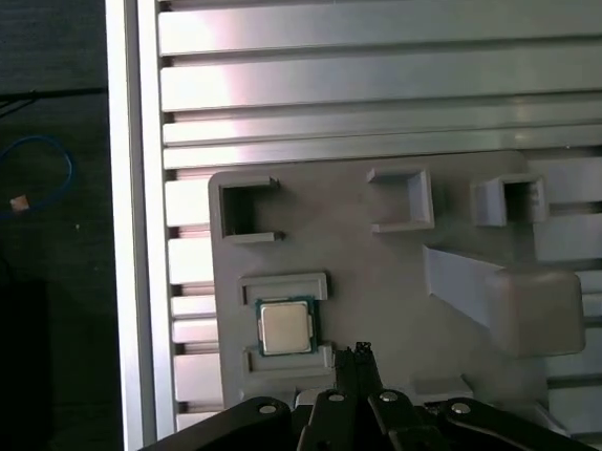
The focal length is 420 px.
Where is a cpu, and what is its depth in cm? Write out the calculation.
Location: (285, 326)
Endpoints: (258, 328), (316, 323)
Apparent size = √((316 − 258)² + (328 − 323)²) = 58 px
True size ≈ 3.7 cm
Distance = focal length × true size ÷ apparent size = 420 × 3.7 ÷ 58 = 26.8 cm
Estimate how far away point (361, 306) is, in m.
0.278
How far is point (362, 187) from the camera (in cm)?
28.1
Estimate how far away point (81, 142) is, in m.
1.144
